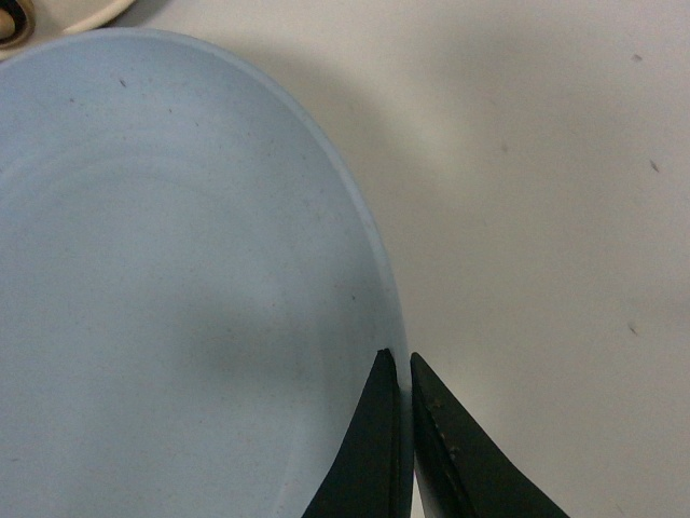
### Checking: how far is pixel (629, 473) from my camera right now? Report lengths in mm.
around 150 mm

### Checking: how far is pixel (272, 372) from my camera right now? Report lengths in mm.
around 127 mm

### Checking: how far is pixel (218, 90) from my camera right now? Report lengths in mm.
around 128 mm

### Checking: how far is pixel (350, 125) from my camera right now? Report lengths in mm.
around 174 mm

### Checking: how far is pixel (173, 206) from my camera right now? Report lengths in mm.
around 144 mm

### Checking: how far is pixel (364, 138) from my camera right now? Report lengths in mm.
around 173 mm

